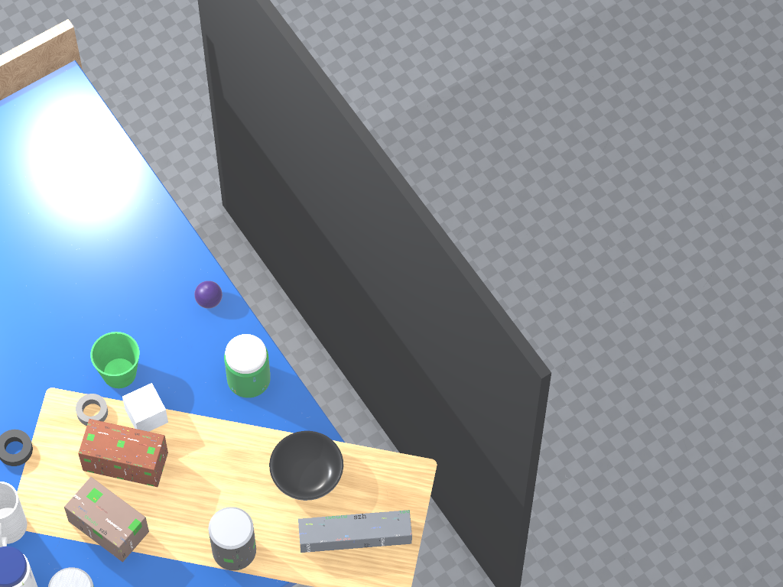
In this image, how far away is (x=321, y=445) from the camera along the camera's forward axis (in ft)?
13.933

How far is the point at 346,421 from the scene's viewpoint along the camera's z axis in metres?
5.232

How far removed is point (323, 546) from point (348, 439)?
1061 millimetres

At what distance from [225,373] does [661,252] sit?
4.643 ft

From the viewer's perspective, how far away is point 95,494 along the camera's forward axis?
4.149 metres

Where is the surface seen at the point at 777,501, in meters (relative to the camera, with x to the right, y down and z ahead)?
(0.799, 0.430, 5.155)

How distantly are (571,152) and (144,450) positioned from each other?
5.504ft

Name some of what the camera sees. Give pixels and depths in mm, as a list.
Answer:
- box (123, 452): 4173 mm

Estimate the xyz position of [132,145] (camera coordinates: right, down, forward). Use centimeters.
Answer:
(-47.1, -26.9, 452.7)

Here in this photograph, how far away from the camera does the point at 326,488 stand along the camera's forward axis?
421.7cm

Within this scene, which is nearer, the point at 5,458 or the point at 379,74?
the point at 5,458

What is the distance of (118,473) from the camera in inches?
165.86

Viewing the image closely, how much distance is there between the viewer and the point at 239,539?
4070 mm

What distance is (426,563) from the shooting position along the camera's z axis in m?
5.092

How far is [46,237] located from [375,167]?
2.051 feet

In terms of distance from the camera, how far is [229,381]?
14.021ft

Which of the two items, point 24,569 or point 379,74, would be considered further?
point 379,74
